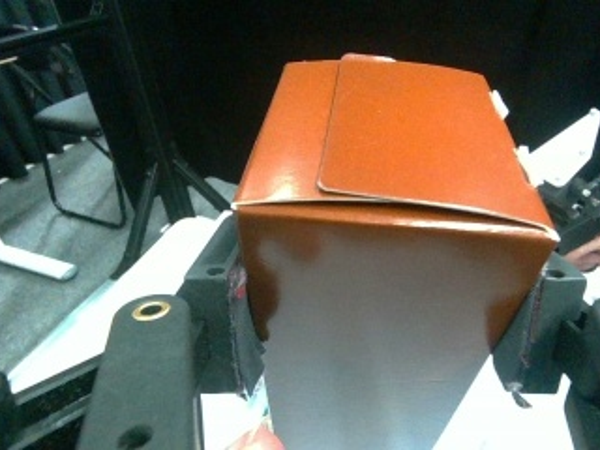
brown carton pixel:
(390, 272)
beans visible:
no
